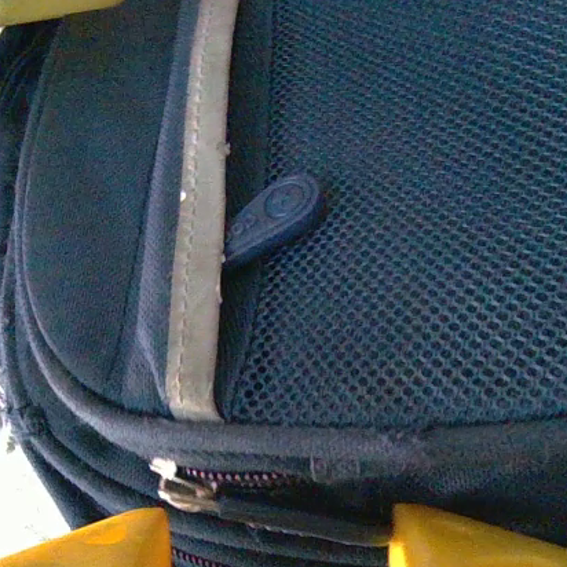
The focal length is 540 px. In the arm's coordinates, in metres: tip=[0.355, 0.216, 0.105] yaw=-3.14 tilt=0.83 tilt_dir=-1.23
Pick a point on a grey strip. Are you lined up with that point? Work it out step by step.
Grey strip: pixel (193, 332)
Going straight down, the gripper lands at: (279, 533)
Error right in the image ≈ -0.008 m
Error up in the image ≈ 0.032 m
Image right, in the arm's axes = (cos(yaw), sin(yaw)) = (cos(-3.14), sin(-3.14)) = (-1.000, -0.002)
Image up, in the arm's axes = (-sin(yaw), cos(yaw)) = (0.002, -1.000)
Move = error right · image right + error up · image up = -0.008 · (-1.000, -0.002) + 0.032 · (0.002, -1.000) = (0.008, -0.032) m
New position = tip + move = (0.355, 0.216) + (0.008, -0.032) = (0.363, 0.184) m
Distance to move = √(0.008² + (-0.032)²) = 0.033 m
Lined up (within 0.02 m)? 0.033 ≥ 0.02, so no
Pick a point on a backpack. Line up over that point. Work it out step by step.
Backpack: pixel (475, 341)
Going straight down, the gripper lands at: (279, 533)
Error right in the image ≈ 0.036 m
Error up in the image ≈ 0.026 m
Image right, in the arm's axes = (cos(yaw), sin(yaw)) = (cos(-3.14), sin(-3.14)) = (-1.000, -0.002)
Image up, in the arm's axes = (-sin(yaw), cos(yaw)) = (0.002, -1.000)
Move = error right · image right + error up · image up = 0.036 · (-1.000, -0.002) + 0.026 · (0.002, -1.000) = (-0.036, -0.026) m
New position = tip + move = (0.355, 0.216) + (-0.036, -0.026) = (0.319, 0.190) m
Distance to move = √((-0.036)² + (-0.026)²) = 0.044 m
Lined up already (within 0.02 m)? 0.044 ≥ 0.02, so no
